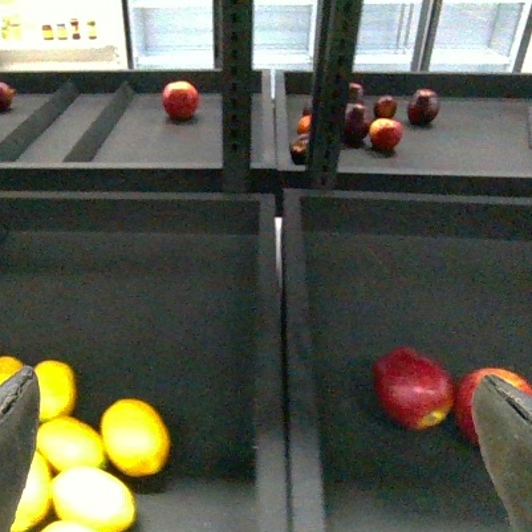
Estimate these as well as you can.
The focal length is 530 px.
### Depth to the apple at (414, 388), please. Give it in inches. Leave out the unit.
21.4

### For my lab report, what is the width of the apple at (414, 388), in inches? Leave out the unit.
3.0

